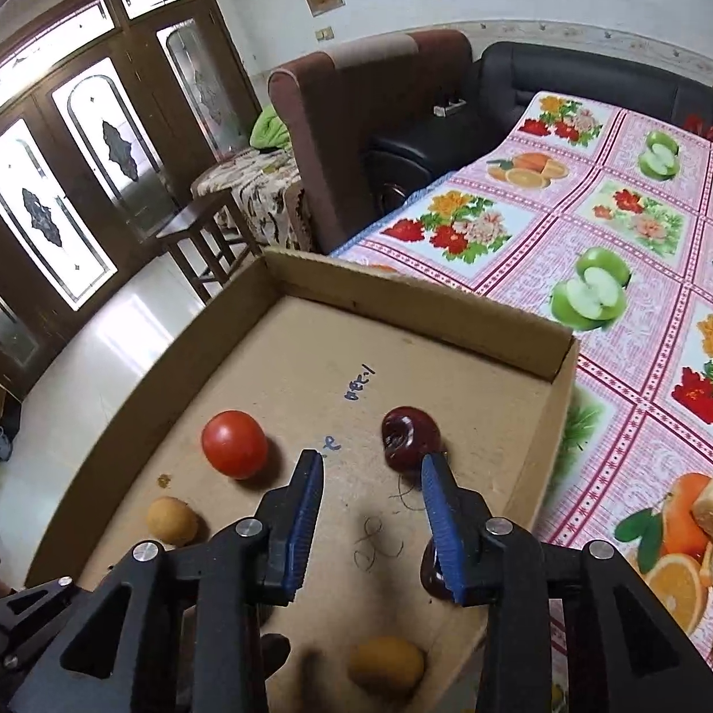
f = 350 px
### Find the shallow cardboard tray at [278, 348] in the image. Is the dark red fruit at [411, 436] to the right or left of it?
Right

### Please say whether the dark red fruit at [411, 436] is too wide for gripper fingers that open to 12 mm.
Yep

### To reach the shallow cardboard tray at [278, 348], which is stationary, would the dark red fruit at [411, 436] move closer to the camera or farther from the camera?
Farther

